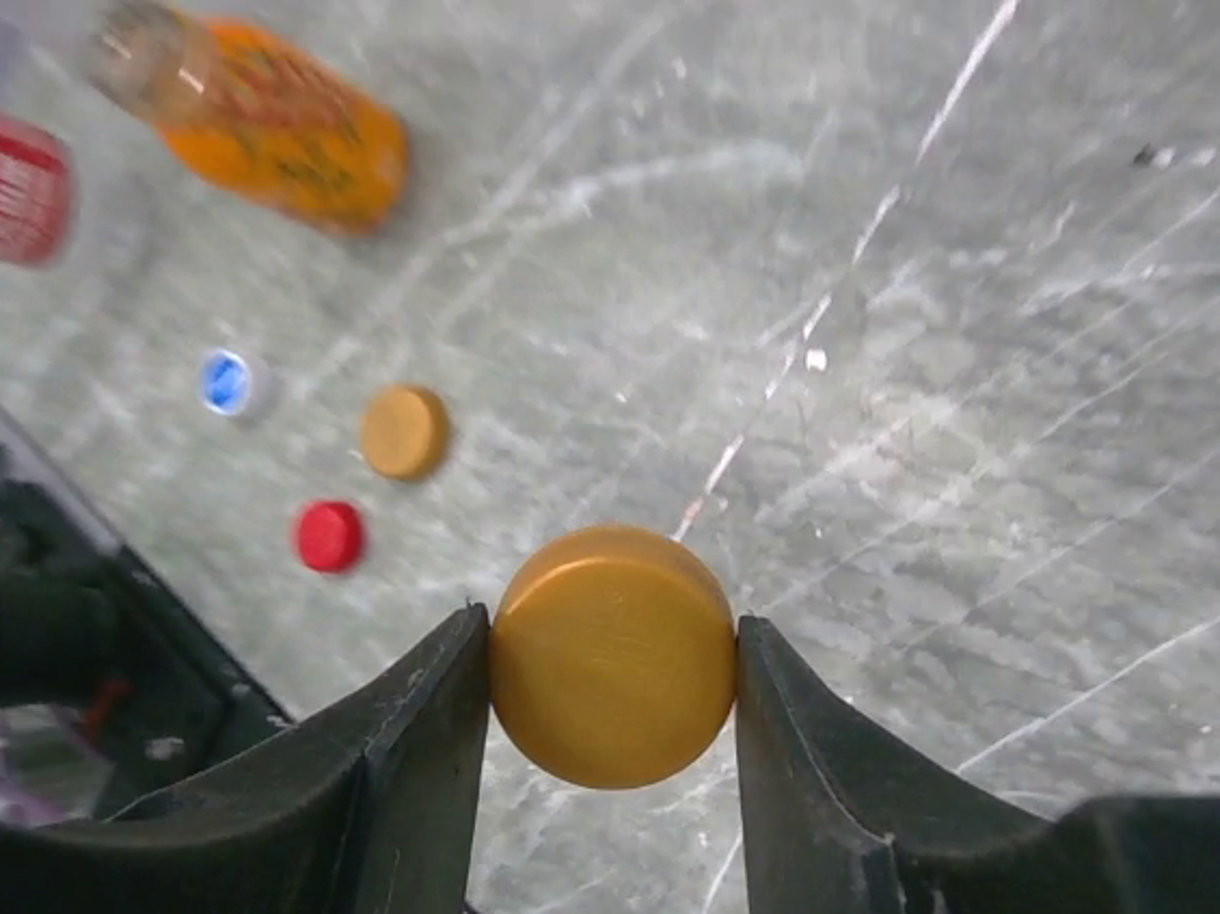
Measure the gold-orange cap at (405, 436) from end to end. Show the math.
Actual size ≈ 4.0 cm
Edge pixels: (405, 385), (405, 480)
Apparent size = 480 − 385 = 95 px
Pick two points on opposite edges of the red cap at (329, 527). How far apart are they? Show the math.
Actual size ≈ 3.0 cm
Edge pixels: (329, 502), (329, 571)
Apparent size = 571 − 502 = 69 px
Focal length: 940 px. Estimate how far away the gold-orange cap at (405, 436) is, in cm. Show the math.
Depth = focal length × actual size ÷ apparent size = 940 × 4.0 ÷ 95 = 39.6 cm
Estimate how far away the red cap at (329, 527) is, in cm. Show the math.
Depth = focal length × actual size ÷ apparent size = 940 × 3.0 ÷ 69 = 40.9 cm
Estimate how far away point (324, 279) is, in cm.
42.9
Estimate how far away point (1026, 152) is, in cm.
30.3
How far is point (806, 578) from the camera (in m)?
0.327
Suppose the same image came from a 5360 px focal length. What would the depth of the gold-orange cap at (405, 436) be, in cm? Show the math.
Depth = focal length × actual size ÷ apparent size = 5360 × 4.0 ÷ 95 = 225.7 cm
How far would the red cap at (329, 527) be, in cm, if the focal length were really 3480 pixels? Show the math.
Depth = focal length × actual size ÷ apparent size = 3480 × 3.0 ÷ 69 = 151.3 cm
